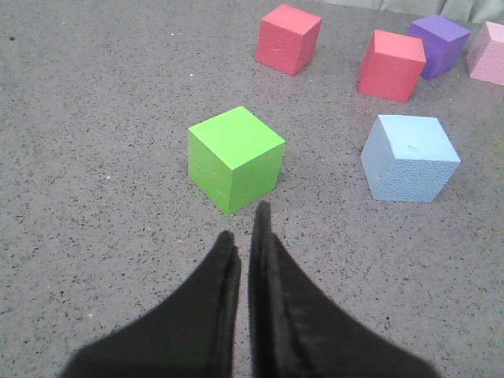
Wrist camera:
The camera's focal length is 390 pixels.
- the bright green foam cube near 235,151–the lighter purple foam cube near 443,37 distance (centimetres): 36.3
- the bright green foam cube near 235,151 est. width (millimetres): 88
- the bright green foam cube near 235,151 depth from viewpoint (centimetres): 31.4
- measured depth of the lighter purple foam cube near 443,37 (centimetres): 50.8
